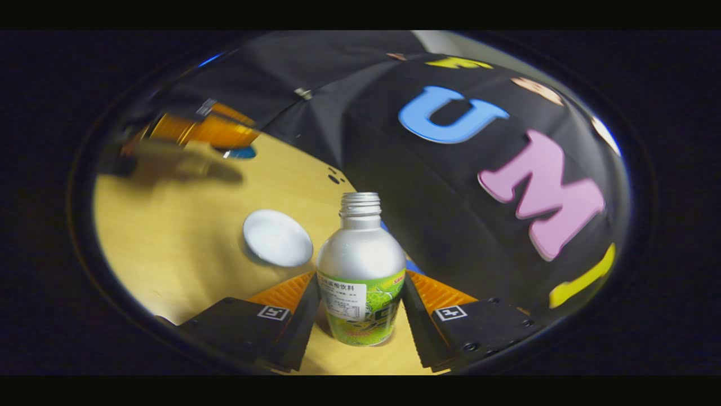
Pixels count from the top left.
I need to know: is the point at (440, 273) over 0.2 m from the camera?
Yes.

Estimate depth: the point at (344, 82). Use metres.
The point at (344, 82) has a depth from the camera of 0.590 m.

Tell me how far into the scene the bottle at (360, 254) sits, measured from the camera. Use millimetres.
From where the picture was taken, the bottle at (360, 254) is about 111 mm away.

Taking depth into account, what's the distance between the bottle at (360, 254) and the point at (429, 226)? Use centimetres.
The distance separating the bottle at (360, 254) and the point at (429, 226) is roughly 49.5 cm.

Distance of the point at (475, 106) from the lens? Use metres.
The z-distance from the camera to the point at (475, 106) is 0.451 m.

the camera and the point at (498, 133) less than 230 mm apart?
No.

